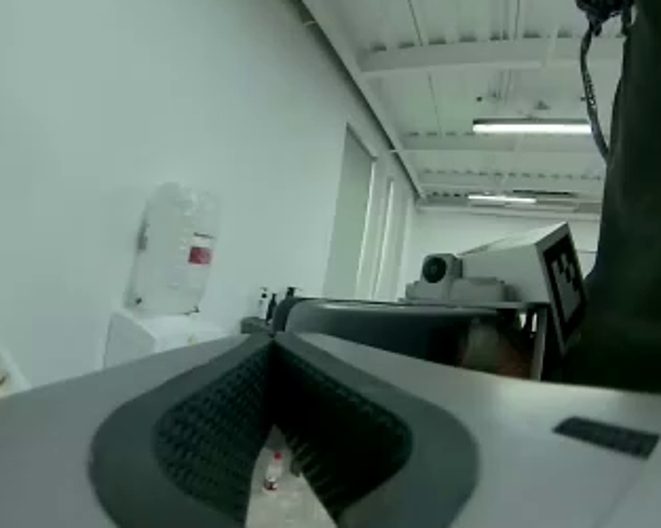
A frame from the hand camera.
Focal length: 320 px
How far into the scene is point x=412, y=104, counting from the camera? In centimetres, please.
~324.4 cm

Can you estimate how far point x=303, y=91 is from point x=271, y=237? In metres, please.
~1.054 m

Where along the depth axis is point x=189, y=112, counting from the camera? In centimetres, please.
~112.1 cm

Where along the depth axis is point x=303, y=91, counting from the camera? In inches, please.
~77.9 in

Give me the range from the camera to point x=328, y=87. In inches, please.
~92.3 in

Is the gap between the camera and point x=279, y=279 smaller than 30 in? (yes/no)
no

